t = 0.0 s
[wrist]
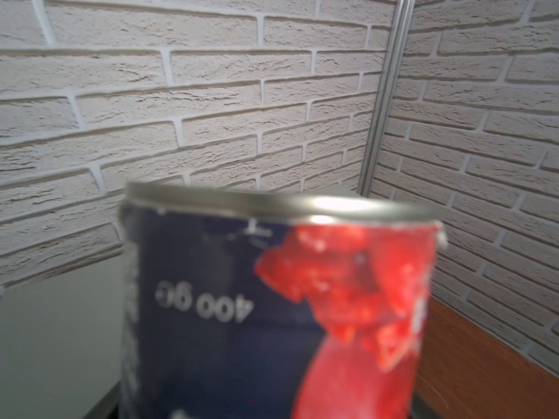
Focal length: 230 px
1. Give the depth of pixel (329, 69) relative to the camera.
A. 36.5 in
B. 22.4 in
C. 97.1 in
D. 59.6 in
B
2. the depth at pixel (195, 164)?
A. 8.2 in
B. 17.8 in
B
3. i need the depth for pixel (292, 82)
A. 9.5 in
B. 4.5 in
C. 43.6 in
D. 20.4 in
D
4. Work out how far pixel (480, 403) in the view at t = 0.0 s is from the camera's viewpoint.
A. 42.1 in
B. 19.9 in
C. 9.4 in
B
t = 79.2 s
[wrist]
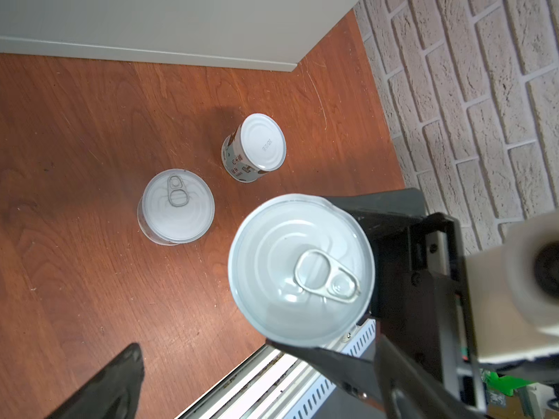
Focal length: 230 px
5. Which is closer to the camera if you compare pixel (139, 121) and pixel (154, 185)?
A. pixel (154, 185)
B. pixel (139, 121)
A
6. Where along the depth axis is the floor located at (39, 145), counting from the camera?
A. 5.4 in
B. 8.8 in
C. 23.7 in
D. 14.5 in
B
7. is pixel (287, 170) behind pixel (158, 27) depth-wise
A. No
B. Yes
B
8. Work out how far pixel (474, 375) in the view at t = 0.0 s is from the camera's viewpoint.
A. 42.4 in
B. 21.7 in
B
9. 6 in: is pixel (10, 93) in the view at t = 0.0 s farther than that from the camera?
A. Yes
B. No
A
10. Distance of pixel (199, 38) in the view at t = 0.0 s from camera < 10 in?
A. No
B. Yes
A
